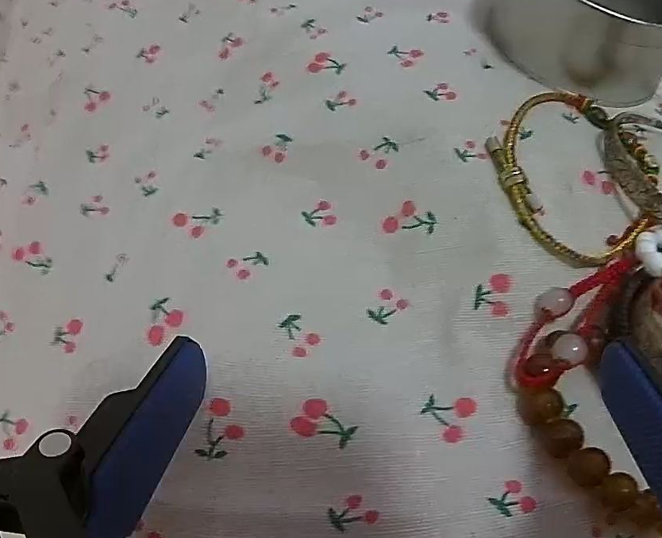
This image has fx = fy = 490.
Operator: Is point <68, 1> more distant from the camera than 0.2 metres? (Y/N)
Robot: Y
Operator: Find the distance between point <659, 105> and the camera. (in meters)
Robot: 0.188 metres
Operator: Point <77, 94> and point <577, 236>: which one is nearer to the camera?
Robot: point <577, 236>
Operator: Is point <586, 20> nearer the camera than point <474, 28>, or is it the reverse?
Robot: point <586, 20>
Operator: So how far away from us is point <77, 90> in this picture? (in meters)
Robot: 0.220 metres
